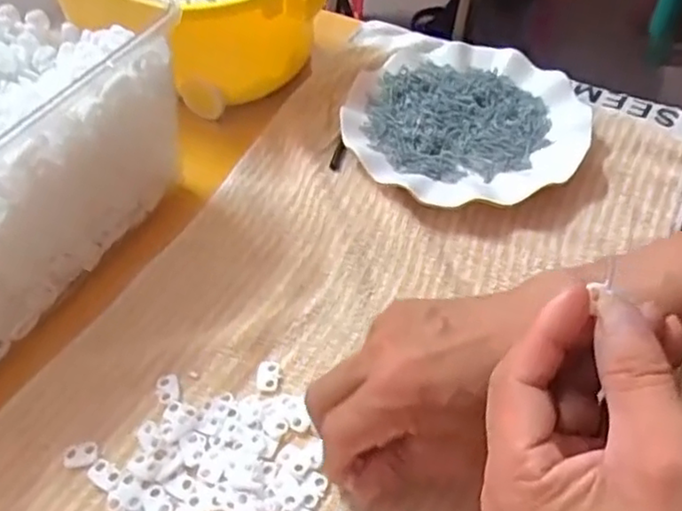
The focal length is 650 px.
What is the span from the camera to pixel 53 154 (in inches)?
13.98

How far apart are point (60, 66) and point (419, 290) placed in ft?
0.912

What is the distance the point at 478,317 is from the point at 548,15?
134.0 cm

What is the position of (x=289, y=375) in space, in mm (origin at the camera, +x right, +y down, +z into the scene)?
(-30, 71, 384)

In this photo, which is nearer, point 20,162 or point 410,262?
point 20,162

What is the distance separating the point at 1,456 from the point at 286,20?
34.8cm

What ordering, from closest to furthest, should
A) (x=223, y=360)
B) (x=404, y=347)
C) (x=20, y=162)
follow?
(x=404, y=347) < (x=20, y=162) < (x=223, y=360)

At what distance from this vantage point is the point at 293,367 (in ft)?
1.272

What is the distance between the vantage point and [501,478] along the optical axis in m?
0.213

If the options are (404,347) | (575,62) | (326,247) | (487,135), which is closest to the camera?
(404,347)

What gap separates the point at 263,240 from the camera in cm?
45.6

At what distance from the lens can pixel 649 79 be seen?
5.124 ft

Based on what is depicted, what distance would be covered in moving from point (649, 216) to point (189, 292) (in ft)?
1.058

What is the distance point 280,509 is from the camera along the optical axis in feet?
1.079

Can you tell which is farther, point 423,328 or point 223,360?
point 223,360

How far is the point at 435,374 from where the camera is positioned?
282 mm

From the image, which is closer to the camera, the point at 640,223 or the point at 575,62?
the point at 640,223

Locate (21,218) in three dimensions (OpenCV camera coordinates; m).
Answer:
(-0.173, -0.020, 0.352)

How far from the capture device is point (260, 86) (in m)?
0.534

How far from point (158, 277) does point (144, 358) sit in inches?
2.52

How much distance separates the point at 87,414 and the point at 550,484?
26.8 centimetres

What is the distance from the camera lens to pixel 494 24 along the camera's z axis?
4.679 feet

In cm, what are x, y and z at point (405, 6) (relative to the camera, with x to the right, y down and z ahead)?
(15.5, -59.5, 155.6)
